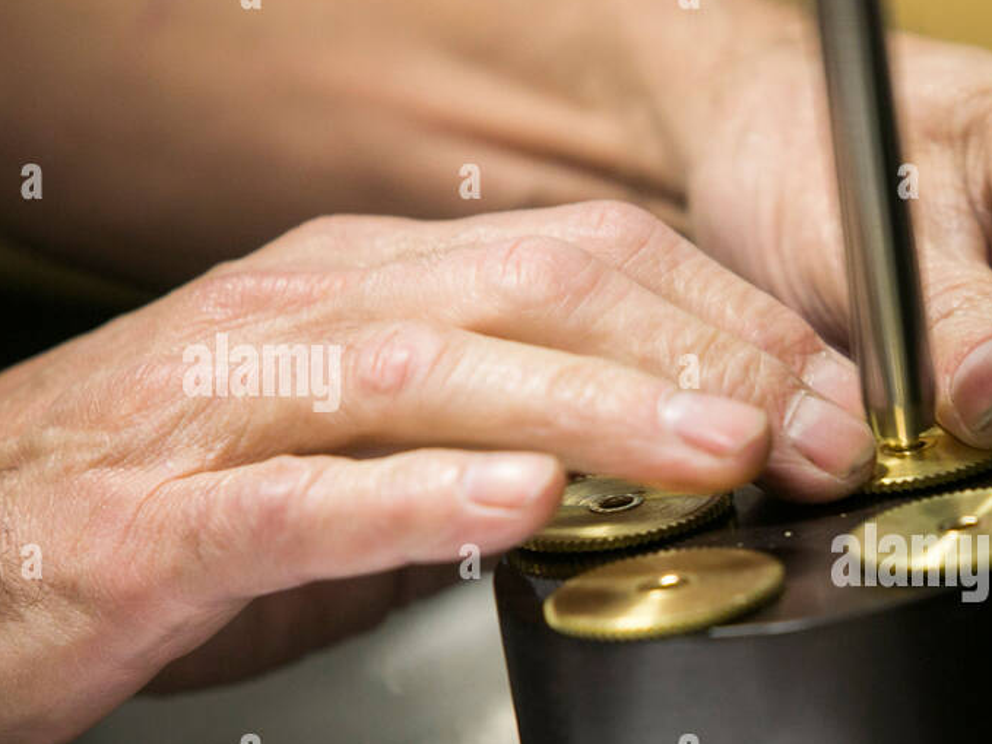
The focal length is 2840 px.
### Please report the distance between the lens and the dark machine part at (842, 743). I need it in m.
From where the picture was taken, the dark machine part at (842, 743) is about 0.512 m away.

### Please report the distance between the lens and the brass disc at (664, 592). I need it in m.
From where the picture was taken, the brass disc at (664, 592) is about 0.522 m away.

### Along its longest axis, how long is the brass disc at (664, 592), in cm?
The real-world length of the brass disc at (664, 592) comes to approximately 4.5 cm.

